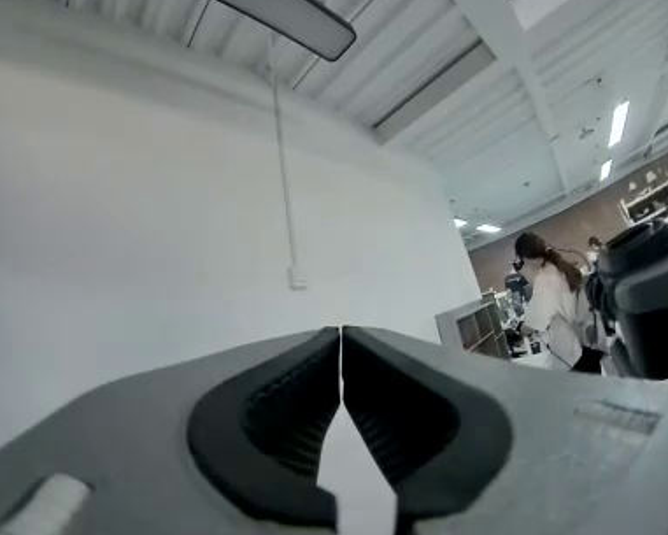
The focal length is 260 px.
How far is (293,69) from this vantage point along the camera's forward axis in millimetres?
1335

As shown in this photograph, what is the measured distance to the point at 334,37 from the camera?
0.85m

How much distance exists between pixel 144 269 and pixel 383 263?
1.18 metres

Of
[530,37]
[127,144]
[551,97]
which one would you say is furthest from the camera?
[551,97]

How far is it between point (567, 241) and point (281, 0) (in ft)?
21.36

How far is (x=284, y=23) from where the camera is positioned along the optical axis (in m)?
0.76

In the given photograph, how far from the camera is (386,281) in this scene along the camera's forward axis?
4.965 feet

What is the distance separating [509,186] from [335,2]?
4214 millimetres

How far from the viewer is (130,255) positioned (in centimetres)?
73.9

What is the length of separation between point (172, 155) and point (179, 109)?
260mm

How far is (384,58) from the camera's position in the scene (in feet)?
4.39

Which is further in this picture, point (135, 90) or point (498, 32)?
point (498, 32)

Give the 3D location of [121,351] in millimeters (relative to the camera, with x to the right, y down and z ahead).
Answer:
(-601, 272, 666)

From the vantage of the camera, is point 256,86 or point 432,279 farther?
point 432,279

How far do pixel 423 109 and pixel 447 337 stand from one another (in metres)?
1.64

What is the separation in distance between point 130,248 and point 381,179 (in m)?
1.60

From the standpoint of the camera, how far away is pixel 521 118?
211.3 cm

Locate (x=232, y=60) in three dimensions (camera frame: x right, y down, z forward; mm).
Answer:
(-626, -1174, 1184)

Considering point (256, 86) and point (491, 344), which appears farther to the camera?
point (491, 344)

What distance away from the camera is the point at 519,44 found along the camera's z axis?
1029 millimetres

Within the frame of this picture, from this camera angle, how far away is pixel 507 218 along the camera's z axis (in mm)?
4874

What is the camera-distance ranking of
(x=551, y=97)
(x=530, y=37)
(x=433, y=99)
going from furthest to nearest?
(x=551, y=97)
(x=433, y=99)
(x=530, y=37)

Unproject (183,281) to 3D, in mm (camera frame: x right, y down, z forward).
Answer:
(-500, 64, 838)
